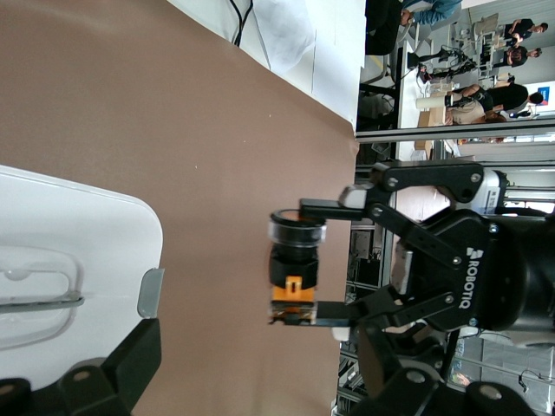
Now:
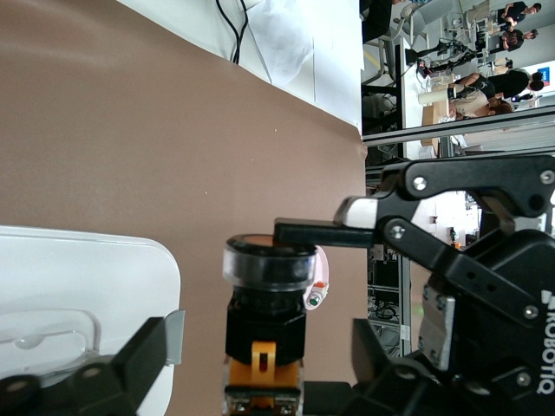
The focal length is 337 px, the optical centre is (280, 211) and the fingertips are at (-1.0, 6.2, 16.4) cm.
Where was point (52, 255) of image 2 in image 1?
[45, 198]
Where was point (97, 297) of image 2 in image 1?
[83, 243]
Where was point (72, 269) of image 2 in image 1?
[62, 214]
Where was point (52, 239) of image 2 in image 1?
[46, 184]
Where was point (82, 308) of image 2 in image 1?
[68, 252]
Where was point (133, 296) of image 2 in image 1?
[117, 248]
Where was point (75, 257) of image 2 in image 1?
[66, 204]
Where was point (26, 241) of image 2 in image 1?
[22, 182]
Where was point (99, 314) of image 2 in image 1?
[83, 259]
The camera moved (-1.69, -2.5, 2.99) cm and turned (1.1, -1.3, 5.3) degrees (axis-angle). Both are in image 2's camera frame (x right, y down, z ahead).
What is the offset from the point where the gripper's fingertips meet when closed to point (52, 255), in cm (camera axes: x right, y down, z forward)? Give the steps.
Match in image 1: (45, 198)
Lens distortion: small
Corrected for the turn = (45, 198) rotated by (-1.1, 1.3, -5.3) degrees = (56, 226)
Parallax in y = 226 − 255 = -29 px
Pixels from centre = 226 − 211 = 15 px
Depth = (focal length × move down − pixels from centre × move ahead) ÷ parallax = (337 × (-2.5) − 15 × 2.99) ÷ (-29) = (-842.5 − 44.85) ÷ (-29) = -887.35 ÷ (-29) = 30.6 cm
Right of the camera ≈ -20.9 cm
Down from the camera ≈ 4.0 cm
From the fingertips = (right, down, depth) − fingertips = (-20.9, 4.0, 30.6) − (-1.0, 6.2, 16.4) = (-19.9, -2.2, 14.2) cm
Would the fingertips close on that exact spot? no
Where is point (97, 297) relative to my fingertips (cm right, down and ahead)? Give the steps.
Match in image 1: (83, 243)
Lens distortion: small
Corrected for the turn = (83, 243) rotated by (-1.1, 1.3, -5.3) degrees = (97, 267)
Parallax in y = 267 − 297 = -30 px
Pixels from centre = 267 − 211 = 56 px
Depth = (focal length × move down − pixels from centre × move ahead) ÷ parallax = (337 × (-2.5) − 56 × 2.99) ÷ (-30) = (-842.5 − 167.44) ÷ (-30) = -1009.94 ÷ (-30) = 33.7 cm
Right of the camera ≈ -18.5 cm
Down from the camera ≈ 8.7 cm
From the fingertips = (right, down, depth) − fingertips = (-18.5, 8.7, 33.7) − (-1.0, 6.2, 16.4) = (-17.5, 2.5, 17.3) cm
Would the fingertips close on that exact spot? no
